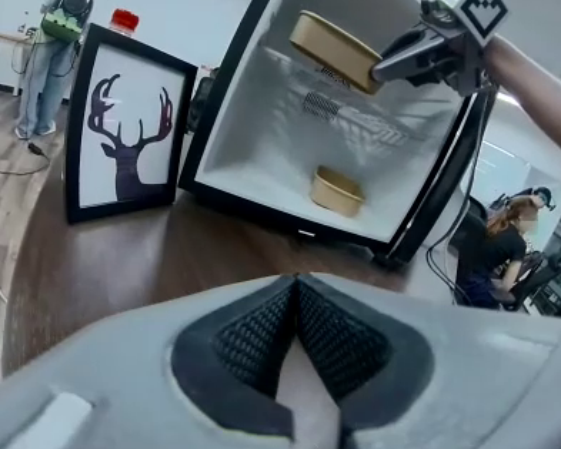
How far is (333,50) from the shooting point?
0.210 meters

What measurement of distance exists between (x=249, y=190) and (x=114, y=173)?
19.2 centimetres

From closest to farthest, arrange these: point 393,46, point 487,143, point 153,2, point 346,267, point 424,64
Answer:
point 424,64
point 393,46
point 346,267
point 153,2
point 487,143

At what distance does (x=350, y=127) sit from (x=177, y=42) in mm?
3057

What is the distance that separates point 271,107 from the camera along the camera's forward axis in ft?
1.442

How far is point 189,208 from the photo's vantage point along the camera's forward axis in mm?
327

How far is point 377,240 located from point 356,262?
63 mm

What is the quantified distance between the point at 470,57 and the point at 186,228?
0.429 m

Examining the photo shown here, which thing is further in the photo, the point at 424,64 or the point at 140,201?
the point at 140,201

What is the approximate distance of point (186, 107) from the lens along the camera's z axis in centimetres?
26.1

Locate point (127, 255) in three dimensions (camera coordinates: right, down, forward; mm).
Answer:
(-159, 40, 210)

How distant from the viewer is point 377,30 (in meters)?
0.303

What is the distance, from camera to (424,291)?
1.291 ft

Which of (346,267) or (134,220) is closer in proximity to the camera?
(134,220)

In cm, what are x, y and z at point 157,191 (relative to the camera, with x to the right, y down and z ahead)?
(-17.4, -3.9, 28.5)

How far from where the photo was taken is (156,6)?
1.584 m

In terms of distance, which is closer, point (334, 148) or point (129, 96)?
point (129, 96)

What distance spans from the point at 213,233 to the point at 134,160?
0.466 feet

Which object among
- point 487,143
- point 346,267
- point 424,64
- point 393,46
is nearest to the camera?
point 424,64

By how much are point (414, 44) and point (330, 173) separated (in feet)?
1.191

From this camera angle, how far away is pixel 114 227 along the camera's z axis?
227 millimetres

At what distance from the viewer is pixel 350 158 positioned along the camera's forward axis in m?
0.525

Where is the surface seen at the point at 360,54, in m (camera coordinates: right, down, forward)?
(0.102, -0.213, 0.208)
